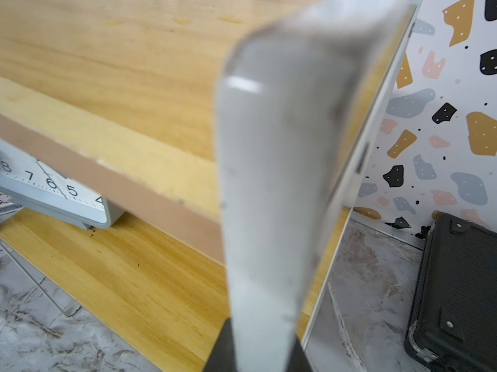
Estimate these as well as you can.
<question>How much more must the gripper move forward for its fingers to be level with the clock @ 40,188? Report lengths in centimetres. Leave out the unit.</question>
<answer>15.6</answer>
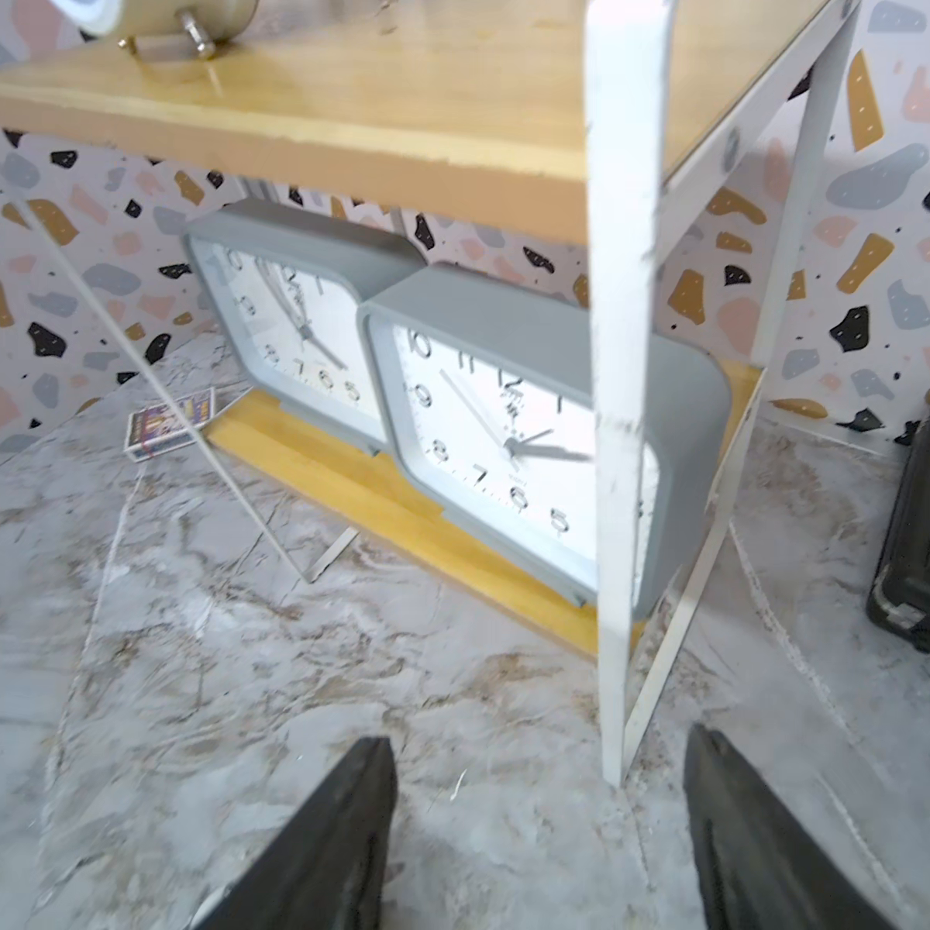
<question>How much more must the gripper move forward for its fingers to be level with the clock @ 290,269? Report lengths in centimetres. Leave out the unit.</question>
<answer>19.4</answer>
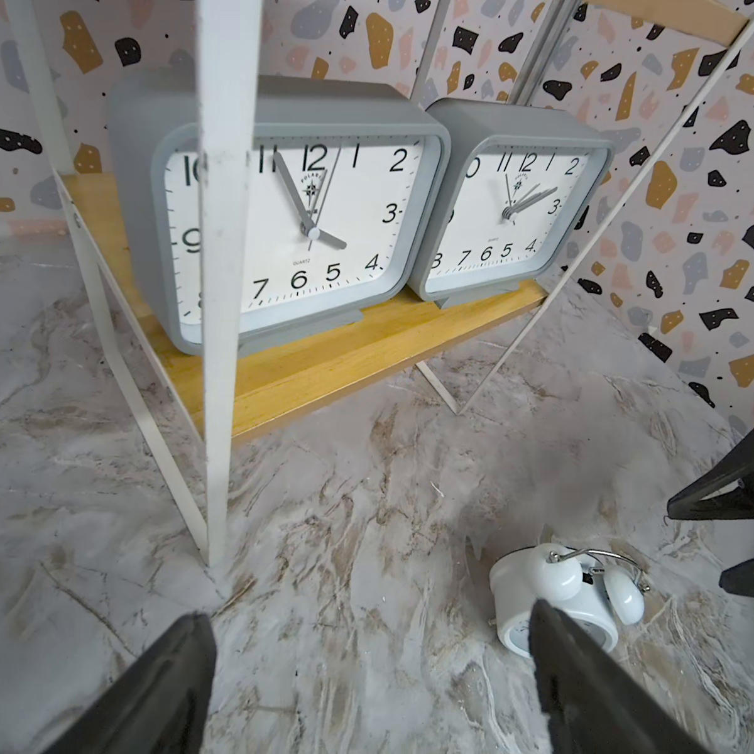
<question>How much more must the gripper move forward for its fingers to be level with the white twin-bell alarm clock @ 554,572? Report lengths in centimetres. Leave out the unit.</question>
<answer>13.7</answer>
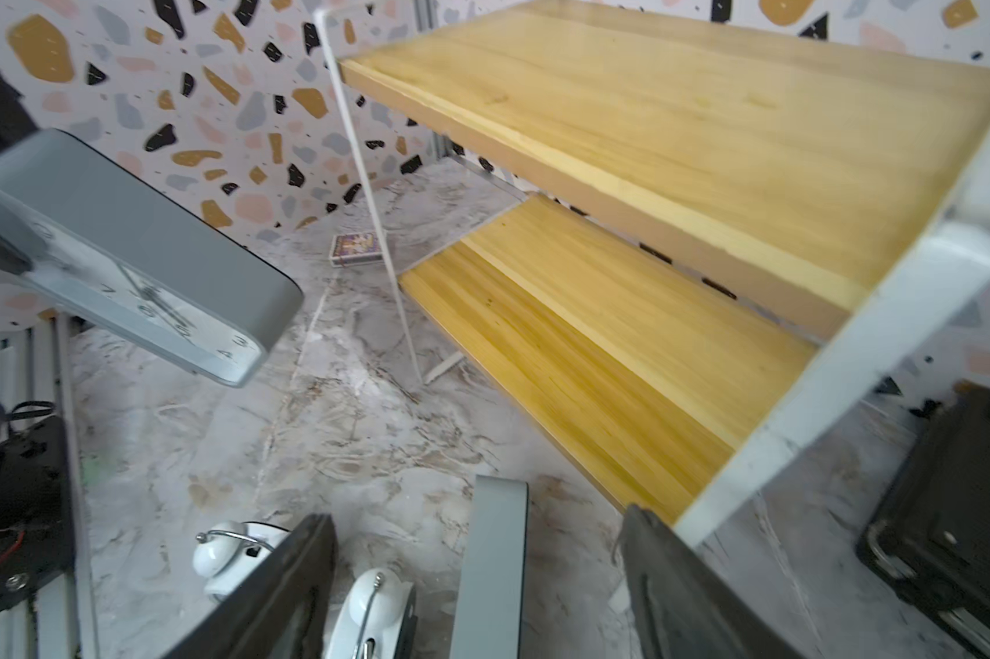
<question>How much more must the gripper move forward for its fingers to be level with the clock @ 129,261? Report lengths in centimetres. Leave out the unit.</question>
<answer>13.1</answer>
